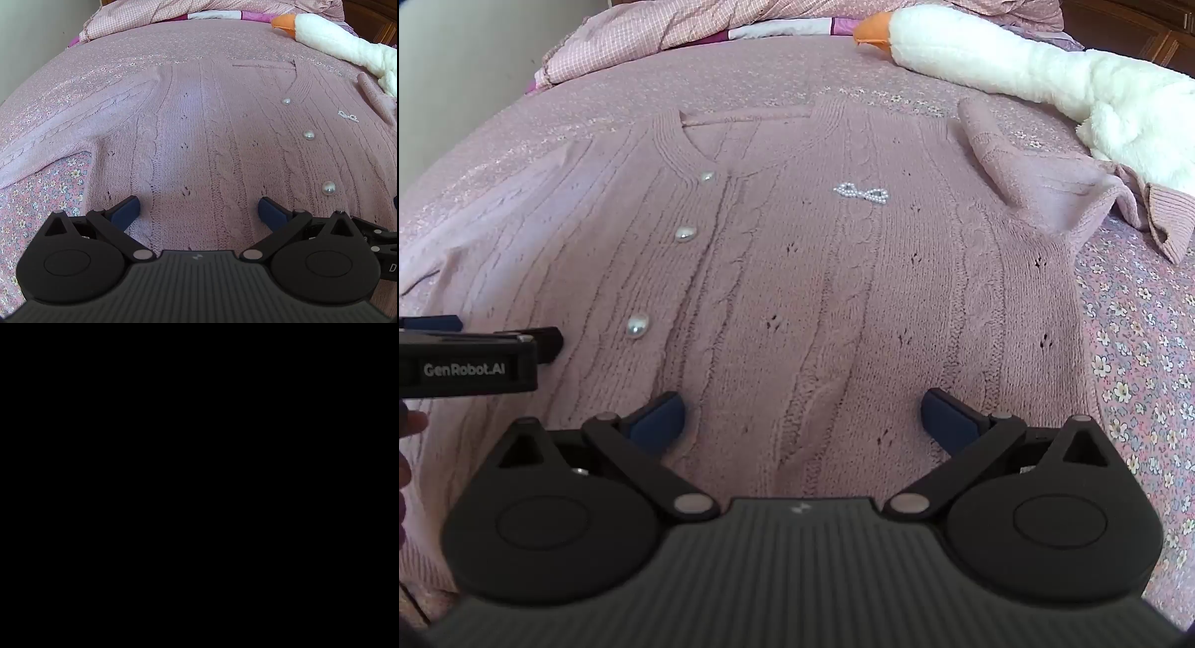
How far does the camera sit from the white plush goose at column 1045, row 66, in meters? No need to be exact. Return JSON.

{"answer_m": 0.33}

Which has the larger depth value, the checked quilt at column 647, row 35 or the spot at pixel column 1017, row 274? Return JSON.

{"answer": "checked quilt at column 647, row 35"}

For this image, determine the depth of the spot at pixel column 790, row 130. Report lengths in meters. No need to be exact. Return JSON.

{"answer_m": 0.31}

